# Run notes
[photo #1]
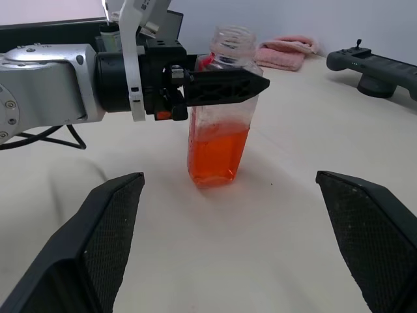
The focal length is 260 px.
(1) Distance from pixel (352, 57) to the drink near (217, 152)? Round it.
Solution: 42 cm
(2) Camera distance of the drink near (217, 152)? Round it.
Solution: 28 cm
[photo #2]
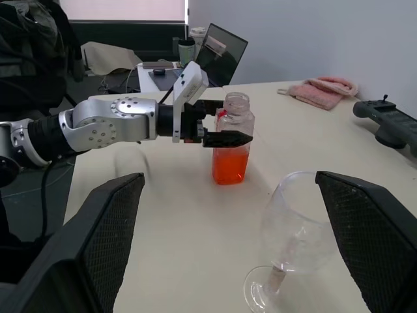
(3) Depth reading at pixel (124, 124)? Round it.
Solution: 36 cm
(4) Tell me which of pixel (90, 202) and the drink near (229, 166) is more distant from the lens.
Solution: the drink near (229, 166)
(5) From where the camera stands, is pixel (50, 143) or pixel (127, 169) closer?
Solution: pixel (50, 143)
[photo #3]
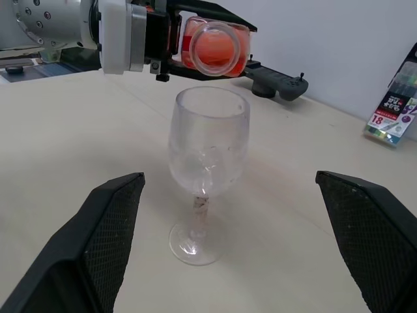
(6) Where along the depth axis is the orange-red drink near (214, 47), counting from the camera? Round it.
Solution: 20 cm
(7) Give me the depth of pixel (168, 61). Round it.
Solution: 23 cm
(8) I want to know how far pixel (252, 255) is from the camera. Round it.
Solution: 28 cm
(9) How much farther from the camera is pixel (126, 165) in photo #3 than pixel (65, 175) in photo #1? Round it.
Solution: 8 cm
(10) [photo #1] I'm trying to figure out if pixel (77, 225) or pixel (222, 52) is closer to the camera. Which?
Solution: pixel (77, 225)
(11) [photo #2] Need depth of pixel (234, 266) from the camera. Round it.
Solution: 33 cm
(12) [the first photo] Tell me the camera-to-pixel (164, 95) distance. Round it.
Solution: 22 cm
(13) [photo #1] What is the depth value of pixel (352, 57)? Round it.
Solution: 51 cm
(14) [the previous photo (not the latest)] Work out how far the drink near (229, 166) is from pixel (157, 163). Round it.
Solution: 14 cm
